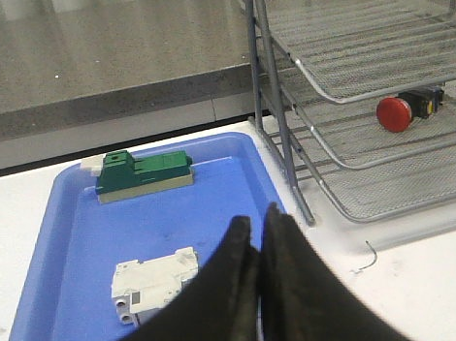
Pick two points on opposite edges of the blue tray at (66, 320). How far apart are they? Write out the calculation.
True size ≈ 31.1 cm
Edges: (19, 302), (254, 147)
Size in pixels = sqrt((254 - 19)^2 + (302 - 147)^2) = 282 px
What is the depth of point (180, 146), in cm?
64.7
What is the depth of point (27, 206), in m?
0.61
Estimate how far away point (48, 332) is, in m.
0.42
